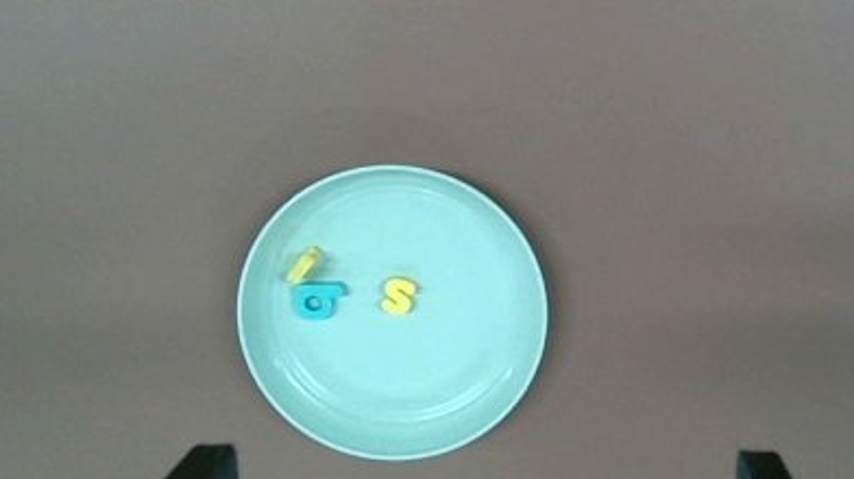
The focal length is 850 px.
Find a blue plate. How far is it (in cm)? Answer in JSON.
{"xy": [382, 386], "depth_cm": 57.0}
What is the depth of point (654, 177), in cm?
55.8
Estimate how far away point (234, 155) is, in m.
0.548
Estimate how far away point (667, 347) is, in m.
0.576
